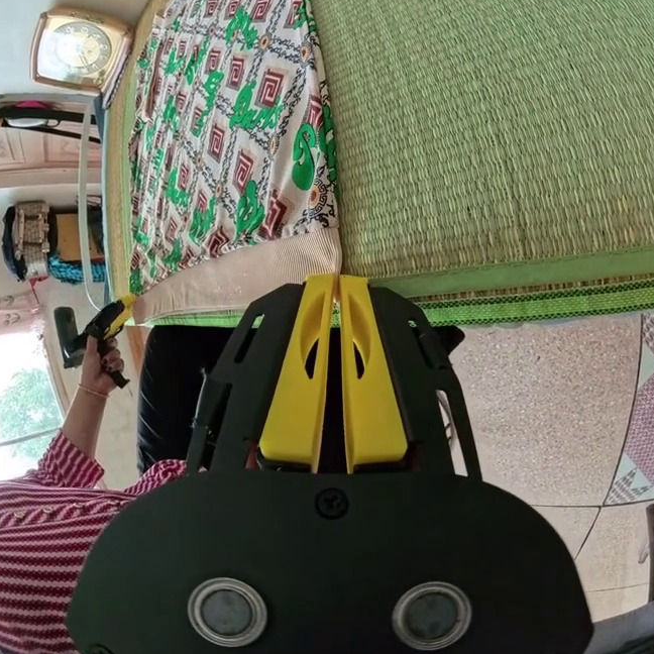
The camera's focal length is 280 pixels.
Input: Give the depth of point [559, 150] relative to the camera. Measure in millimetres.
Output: 101 millimetres
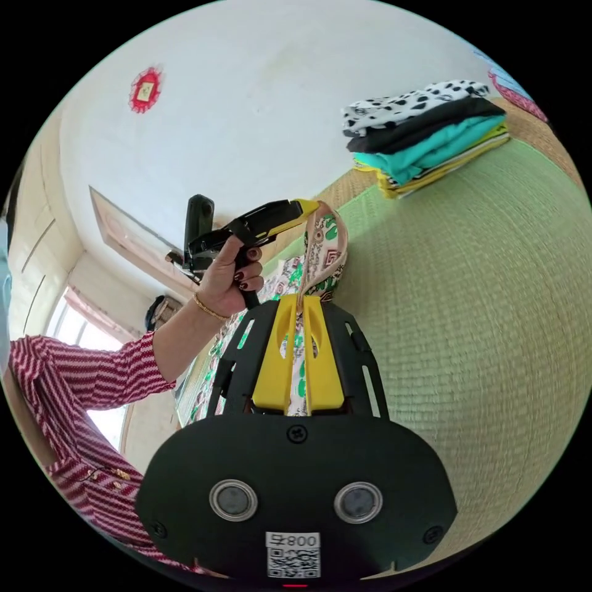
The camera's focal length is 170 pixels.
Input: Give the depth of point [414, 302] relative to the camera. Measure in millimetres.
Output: 169 millimetres
